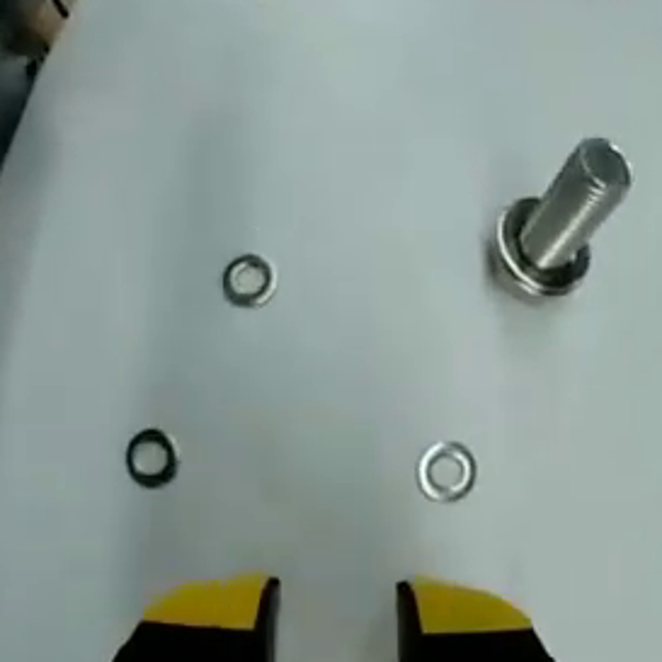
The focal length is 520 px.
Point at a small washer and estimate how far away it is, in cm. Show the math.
Position in the image: (447, 469)
Edge pixels: (446, 442), (446, 503)
Span in the image = 503 - 442 = 61 px
True span: about 2.0 cm
Distance = focal length * true span / span in the image = 520 * 2.0 / 61 = 17.0 cm
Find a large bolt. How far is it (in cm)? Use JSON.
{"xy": [544, 236], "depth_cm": 14.4}
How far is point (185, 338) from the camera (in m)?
0.173
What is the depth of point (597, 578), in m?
0.147
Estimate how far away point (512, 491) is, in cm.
15.7
